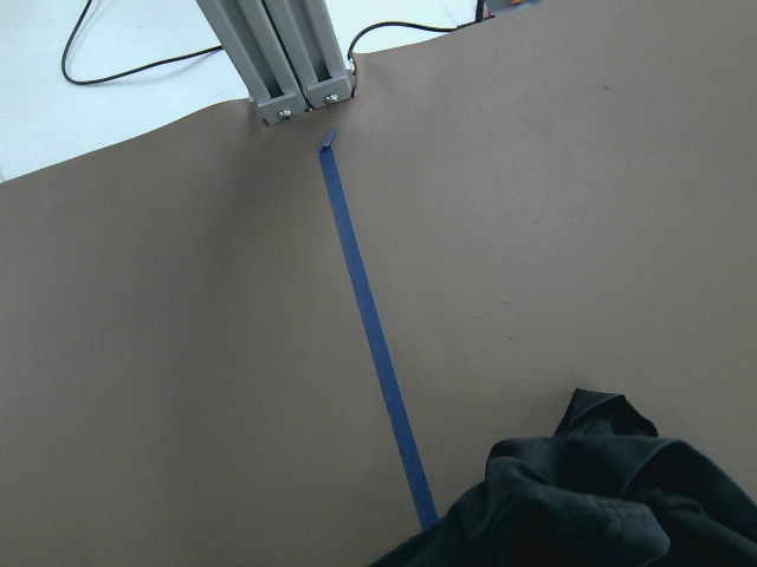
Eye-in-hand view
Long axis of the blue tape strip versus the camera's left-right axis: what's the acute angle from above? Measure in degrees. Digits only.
76

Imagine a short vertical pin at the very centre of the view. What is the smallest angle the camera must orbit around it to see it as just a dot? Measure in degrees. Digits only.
19

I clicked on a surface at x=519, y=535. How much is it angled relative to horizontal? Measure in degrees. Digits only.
40

